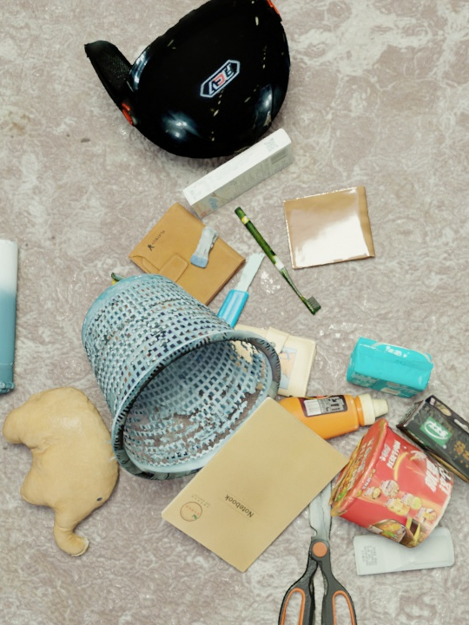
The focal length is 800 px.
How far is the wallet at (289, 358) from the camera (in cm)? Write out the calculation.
Edges: (238, 324), (304, 396)
Real size ≈ 13.2 cm
Apparent size = √((304 − 238)² + (396 − 324)²) = 98 px
Depth = focal length × real size ÷ apparent size = 800 × 13.2 ÷ 98 = 107.8 cm
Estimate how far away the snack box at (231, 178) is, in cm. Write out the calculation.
Edges: (189, 205), (291, 140)
Real size ≈ 16.4 cm
Apparent size = √((291 − 189)² + (205 − 140)²) = 121 px
Depth = focal length × real size ÷ apparent size = 800 × 16.4 ÷ 121 = 108.4 cm
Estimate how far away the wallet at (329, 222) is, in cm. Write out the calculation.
Edges: (288, 234), (369, 221)
Real size ≈ 11.4 cm
Apparent size = √((369 − 288)² + (234 − 221)²) = 82 px
Depth = focal length × real size ÷ apparent size = 800 × 11.4 ÷ 82 = 111.2 cm
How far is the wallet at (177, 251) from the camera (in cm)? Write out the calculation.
Edges: (152, 227), (222, 288)
Real size ≈ 12.9 cm
Apparent size = √((222 − 152)² + (288 − 227)²) = 93 px
Depth = focal length × real size ÷ apparent size = 800 × 12.9 ÷ 93 = 111.0 cm
